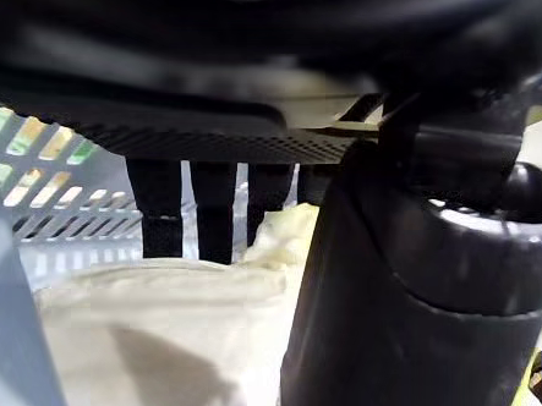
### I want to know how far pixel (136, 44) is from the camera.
~0.047 m

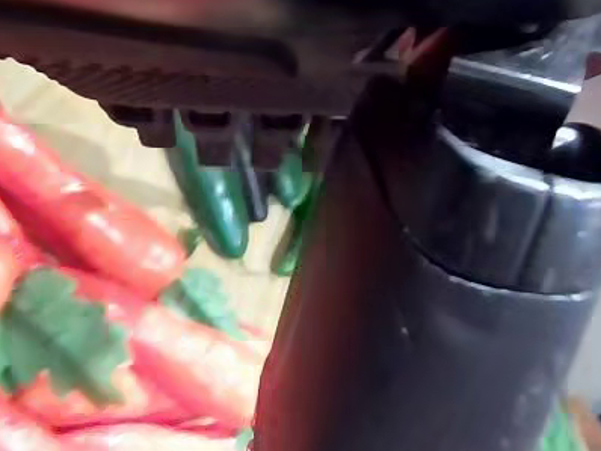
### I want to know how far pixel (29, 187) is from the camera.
~0.198 m

